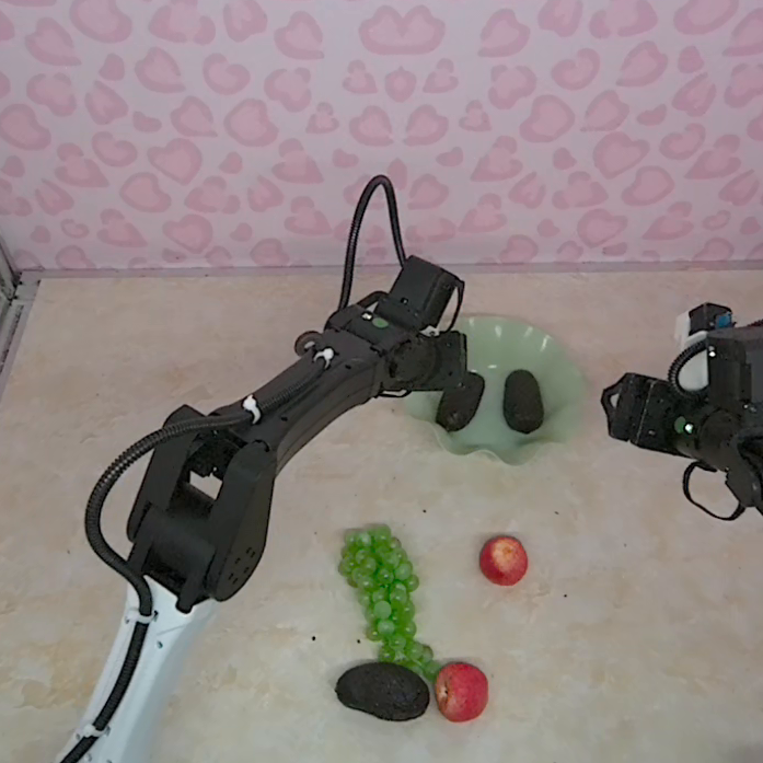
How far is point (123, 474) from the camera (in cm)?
53.1
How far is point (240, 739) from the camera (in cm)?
82.5
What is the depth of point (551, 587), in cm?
91.6
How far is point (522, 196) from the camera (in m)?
1.175
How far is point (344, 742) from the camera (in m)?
0.820
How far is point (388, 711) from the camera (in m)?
0.798
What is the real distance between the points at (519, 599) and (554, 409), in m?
0.246
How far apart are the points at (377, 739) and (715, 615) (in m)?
0.392
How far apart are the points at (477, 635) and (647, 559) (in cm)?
22.3
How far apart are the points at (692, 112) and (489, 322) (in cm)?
37.8
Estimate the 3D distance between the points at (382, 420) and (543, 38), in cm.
51.3
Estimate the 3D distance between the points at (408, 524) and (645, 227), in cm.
58.5
